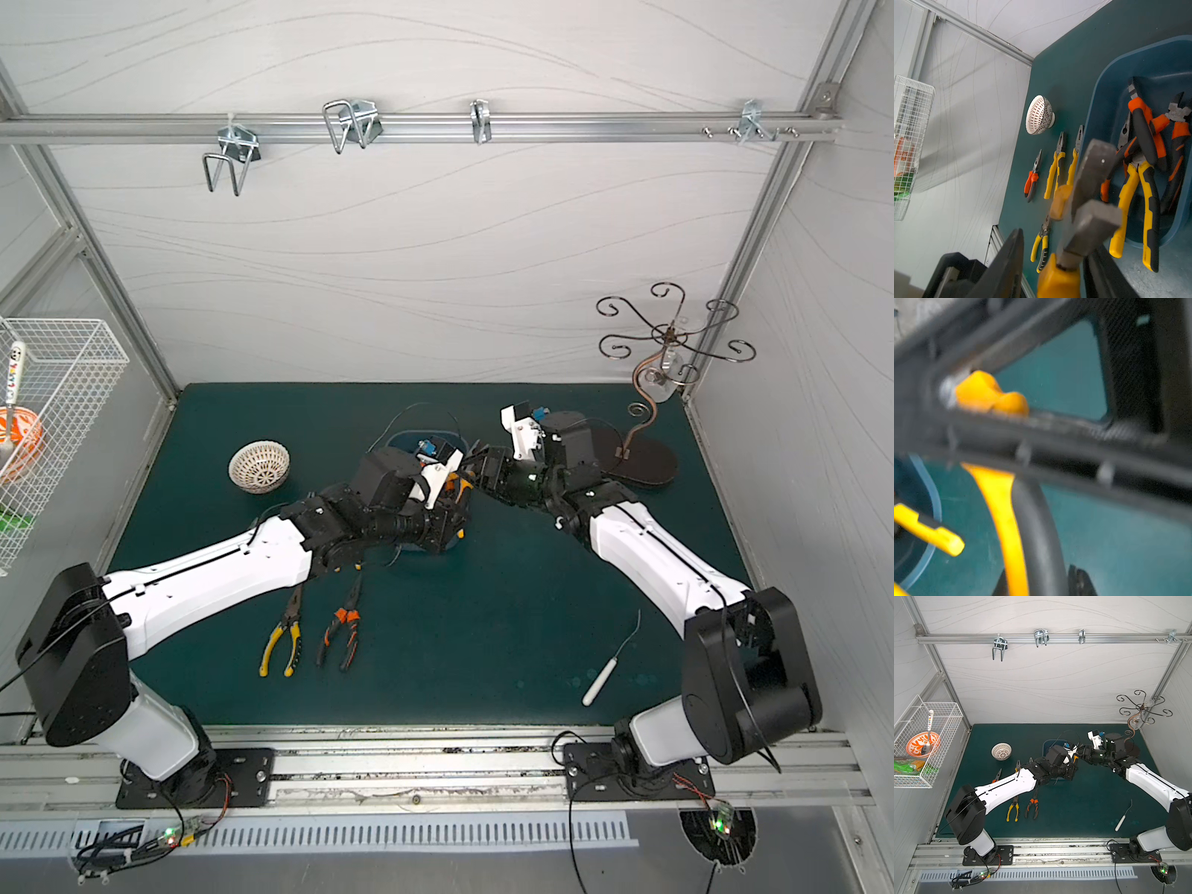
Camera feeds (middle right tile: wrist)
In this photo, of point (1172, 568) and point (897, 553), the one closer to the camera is point (897, 553).
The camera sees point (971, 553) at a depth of 10.5 in.
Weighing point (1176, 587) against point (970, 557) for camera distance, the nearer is point (970, 557).
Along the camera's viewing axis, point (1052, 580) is 2.9 in out.
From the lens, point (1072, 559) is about 11.6 in away.
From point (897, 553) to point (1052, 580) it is 8.5 in.
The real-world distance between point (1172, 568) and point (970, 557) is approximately 9.0 in.
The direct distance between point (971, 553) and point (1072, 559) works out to 4.0 in.
